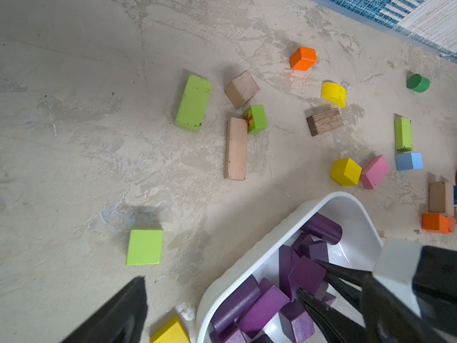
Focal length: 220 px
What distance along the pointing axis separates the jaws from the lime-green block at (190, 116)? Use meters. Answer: Approx. 0.190 meters.
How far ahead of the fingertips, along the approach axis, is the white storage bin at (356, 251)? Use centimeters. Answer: 16.8 centimeters more.
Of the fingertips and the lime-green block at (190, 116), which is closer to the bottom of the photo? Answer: The fingertips are nearer the bottom of the photo than the lime-green block at (190, 116).
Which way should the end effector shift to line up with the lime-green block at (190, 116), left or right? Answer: Easy: left.
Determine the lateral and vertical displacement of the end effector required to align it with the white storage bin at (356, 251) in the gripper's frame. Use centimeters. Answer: Shift 14.8 centimeters right and 16.7 centimeters down.
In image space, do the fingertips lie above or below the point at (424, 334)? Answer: The fingertips appear above the point at (424, 334) in the image.
